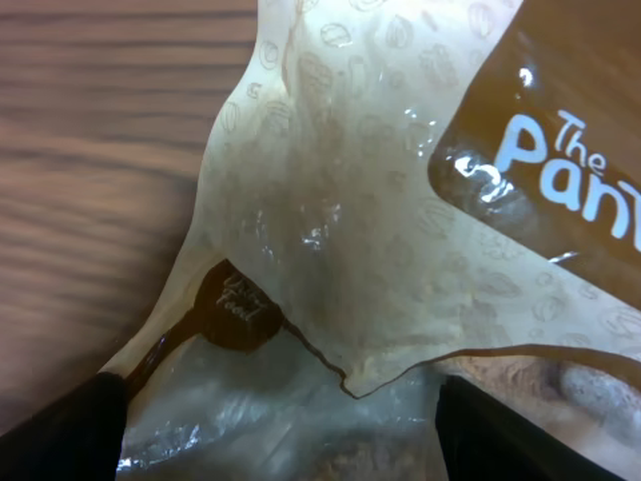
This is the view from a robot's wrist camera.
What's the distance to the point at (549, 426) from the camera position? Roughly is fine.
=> Around 108 millimetres.
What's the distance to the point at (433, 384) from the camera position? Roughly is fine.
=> Around 104 millimetres.
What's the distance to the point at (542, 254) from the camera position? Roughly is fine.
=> Around 108 millimetres.
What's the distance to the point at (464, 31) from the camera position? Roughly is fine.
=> Around 104 millimetres.
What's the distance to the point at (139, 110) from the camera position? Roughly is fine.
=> Around 107 millimetres.
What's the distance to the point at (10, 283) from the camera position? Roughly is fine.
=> Around 108 millimetres.
